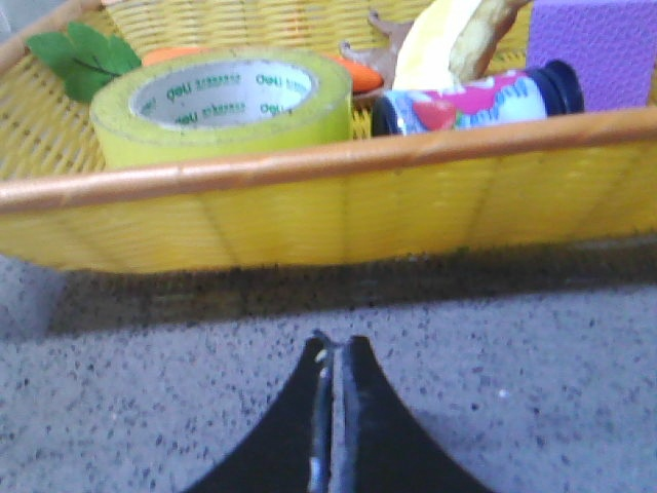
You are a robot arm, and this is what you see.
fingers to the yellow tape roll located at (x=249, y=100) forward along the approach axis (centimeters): 17.4
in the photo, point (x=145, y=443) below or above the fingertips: below
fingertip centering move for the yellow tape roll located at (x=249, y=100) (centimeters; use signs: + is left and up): (4.1, 4.5)
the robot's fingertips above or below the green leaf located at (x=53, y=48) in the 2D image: below
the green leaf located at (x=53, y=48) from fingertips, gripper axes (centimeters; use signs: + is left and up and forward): (15.3, 6.9, 20.5)
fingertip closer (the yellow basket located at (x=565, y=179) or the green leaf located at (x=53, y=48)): yellow basket
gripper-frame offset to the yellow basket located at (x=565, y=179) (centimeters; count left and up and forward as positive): (-7.1, 3.3, 5.1)
